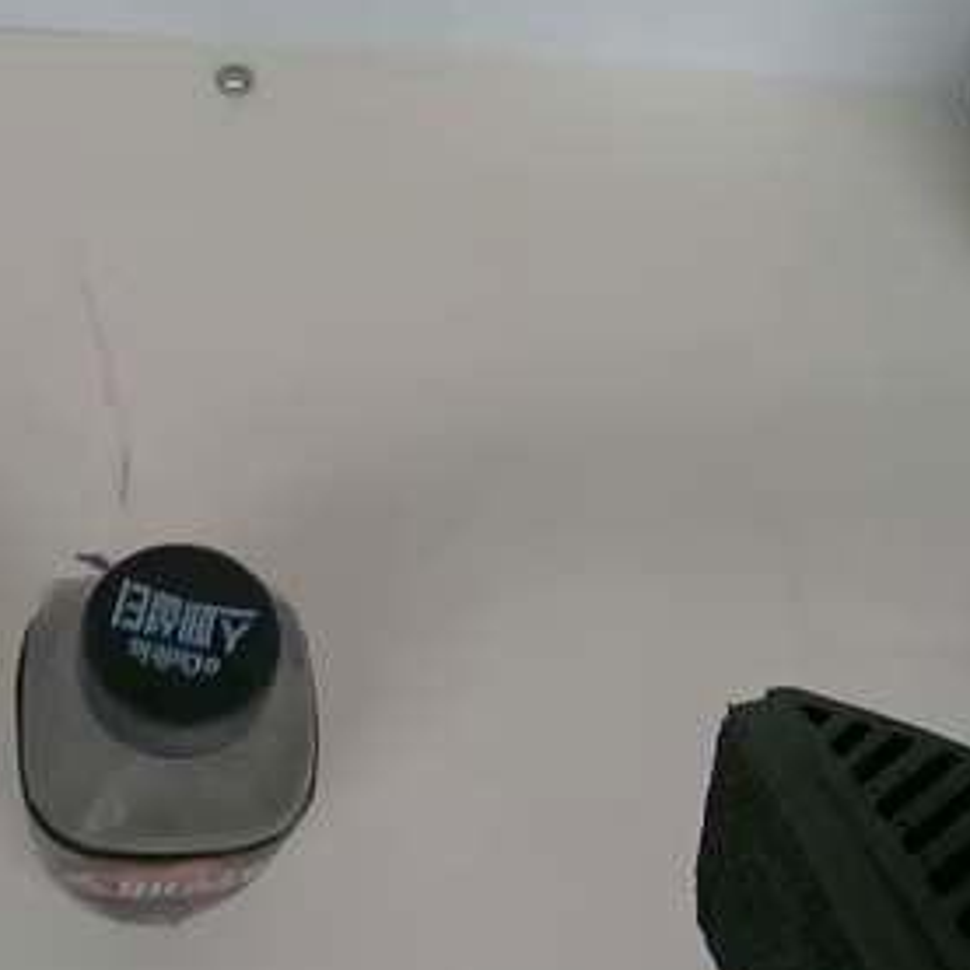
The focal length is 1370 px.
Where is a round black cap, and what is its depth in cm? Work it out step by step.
Location: (183, 632)
Endpoints: (82, 639), (278, 639)
Size in pixels = 278 - 82 = 196 px
Real size ≈ 3.7 cm
Distance = focal length · real size / size in pixels = 1370 · 3.7 / 196 = 25.9 cm
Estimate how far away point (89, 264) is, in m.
0.482
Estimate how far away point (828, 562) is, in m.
0.482
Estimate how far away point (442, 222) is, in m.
0.510
